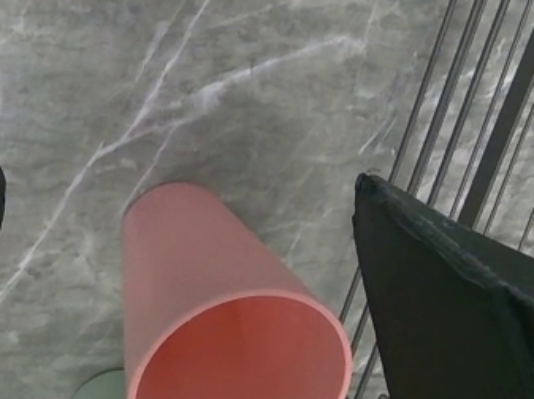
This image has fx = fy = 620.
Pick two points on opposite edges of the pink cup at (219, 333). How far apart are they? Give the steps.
Actual span: about 8.3 cm
Endpoints: (124, 333), (344, 333)
Span in pixels = 344 - 124 = 220 px
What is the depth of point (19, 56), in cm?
29.9
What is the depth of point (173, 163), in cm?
33.6
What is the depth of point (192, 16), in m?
0.315
